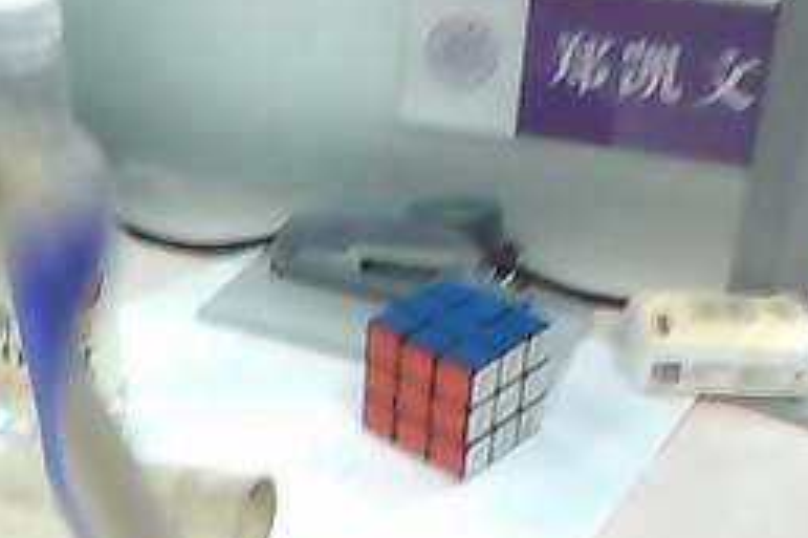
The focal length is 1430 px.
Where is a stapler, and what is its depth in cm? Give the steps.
Location: (372, 253)
Edges: (271, 261), (503, 242)
Apparent span = sqrt((503 - 271)^2 + (261 - 242)^2) = 233 px
Real span: about 12.4 cm
Distance = focal length * real span / apparent span = 1430 * 12.4 / 233 = 76.1 cm
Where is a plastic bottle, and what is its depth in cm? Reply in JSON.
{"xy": [14, 26], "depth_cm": 54.2}
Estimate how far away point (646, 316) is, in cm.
67.5
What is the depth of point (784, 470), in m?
0.622
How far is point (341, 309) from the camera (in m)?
0.733
